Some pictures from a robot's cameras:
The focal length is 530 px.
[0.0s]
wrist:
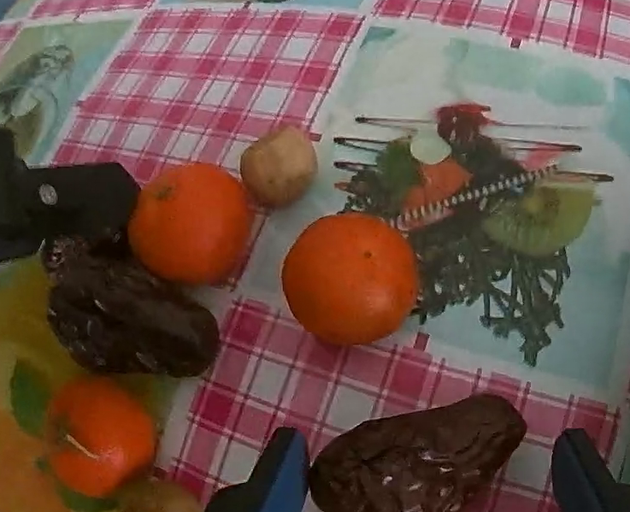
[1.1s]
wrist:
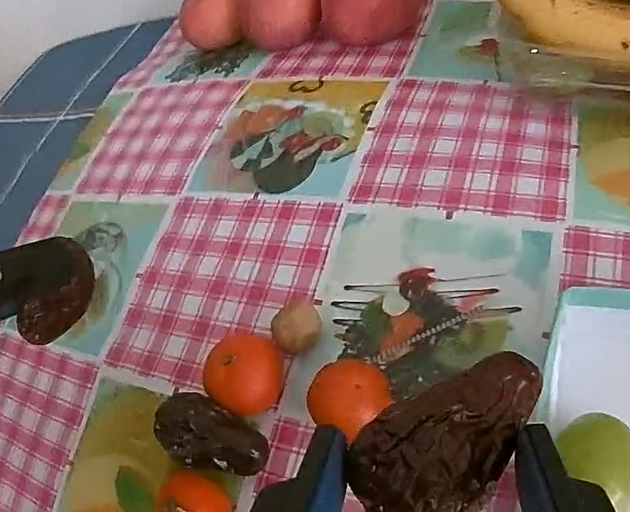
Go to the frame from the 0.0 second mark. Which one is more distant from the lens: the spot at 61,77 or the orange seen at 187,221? The spot at 61,77.
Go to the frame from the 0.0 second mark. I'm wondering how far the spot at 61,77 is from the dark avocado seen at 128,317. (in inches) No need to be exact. 7 in.
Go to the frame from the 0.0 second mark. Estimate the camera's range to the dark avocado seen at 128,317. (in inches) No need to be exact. 6 in.
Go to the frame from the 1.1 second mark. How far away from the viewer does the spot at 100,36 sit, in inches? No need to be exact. 24 in.
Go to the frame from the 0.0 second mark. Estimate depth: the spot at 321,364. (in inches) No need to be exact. 6 in.
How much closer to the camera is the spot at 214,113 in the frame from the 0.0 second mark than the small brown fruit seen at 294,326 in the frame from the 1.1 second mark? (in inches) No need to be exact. 2 in.
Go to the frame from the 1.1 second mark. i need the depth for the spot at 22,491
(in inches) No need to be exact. 11 in.
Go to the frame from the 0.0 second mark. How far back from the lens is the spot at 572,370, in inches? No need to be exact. 5 in.
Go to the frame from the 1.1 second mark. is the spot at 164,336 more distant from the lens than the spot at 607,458 Yes.
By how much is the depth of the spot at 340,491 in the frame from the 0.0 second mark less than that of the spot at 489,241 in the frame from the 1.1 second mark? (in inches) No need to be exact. 6 in.
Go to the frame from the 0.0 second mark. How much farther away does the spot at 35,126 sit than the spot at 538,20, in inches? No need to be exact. 2 in.
